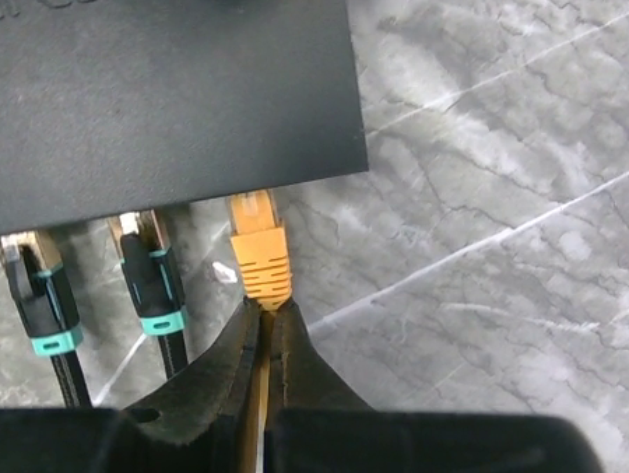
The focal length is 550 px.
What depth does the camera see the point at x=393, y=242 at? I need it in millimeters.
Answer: 153mm
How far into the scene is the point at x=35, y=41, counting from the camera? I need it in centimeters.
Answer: 11.2cm
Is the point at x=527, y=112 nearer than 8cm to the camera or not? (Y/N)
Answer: N
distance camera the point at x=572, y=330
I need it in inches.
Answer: 6.4in
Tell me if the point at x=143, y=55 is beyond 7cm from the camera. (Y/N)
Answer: Y
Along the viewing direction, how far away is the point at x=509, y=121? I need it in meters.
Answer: 0.146m
